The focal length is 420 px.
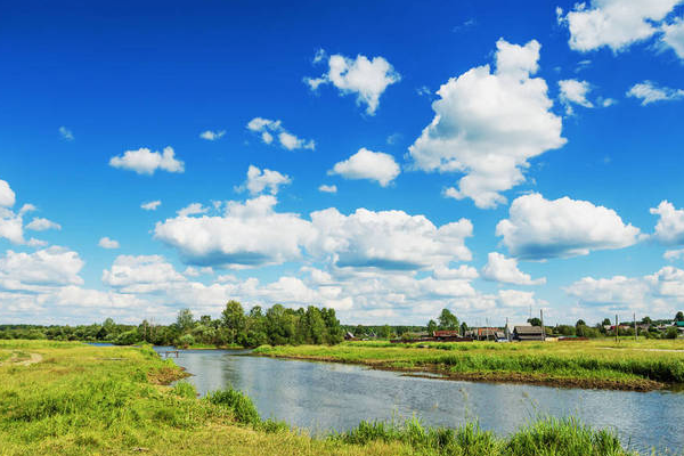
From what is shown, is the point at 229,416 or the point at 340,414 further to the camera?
the point at 340,414

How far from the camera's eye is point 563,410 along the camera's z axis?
2759 cm

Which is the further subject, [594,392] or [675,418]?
[594,392]

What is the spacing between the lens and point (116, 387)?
23.8 metres

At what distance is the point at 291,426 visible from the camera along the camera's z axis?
1989 centimetres

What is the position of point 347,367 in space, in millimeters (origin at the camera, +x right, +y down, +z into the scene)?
(791, 21539, 65188)

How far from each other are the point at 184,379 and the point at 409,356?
37.2 meters

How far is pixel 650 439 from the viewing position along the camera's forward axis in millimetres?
21578

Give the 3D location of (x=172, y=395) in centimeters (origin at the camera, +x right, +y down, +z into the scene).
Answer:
(-1066, 1052, 2662)

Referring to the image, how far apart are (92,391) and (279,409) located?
39.1 ft

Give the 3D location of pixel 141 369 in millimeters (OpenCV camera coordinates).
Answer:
(-19956, 14157, 42156)

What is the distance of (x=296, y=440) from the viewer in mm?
15328

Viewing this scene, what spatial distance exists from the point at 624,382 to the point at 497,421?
22.7 m

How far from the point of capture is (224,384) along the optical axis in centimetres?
4191

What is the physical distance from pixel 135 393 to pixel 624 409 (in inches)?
1257

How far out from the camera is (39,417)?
17.4m

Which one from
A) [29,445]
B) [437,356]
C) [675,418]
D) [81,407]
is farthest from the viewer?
[437,356]

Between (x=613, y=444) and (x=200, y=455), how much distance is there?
45.1ft

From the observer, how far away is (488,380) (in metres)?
46.2

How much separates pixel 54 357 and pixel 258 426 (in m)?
42.9

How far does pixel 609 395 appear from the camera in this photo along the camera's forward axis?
116 ft

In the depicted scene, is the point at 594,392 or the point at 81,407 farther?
the point at 594,392

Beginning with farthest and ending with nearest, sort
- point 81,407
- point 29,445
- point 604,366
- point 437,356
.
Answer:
point 437,356 > point 604,366 > point 81,407 > point 29,445
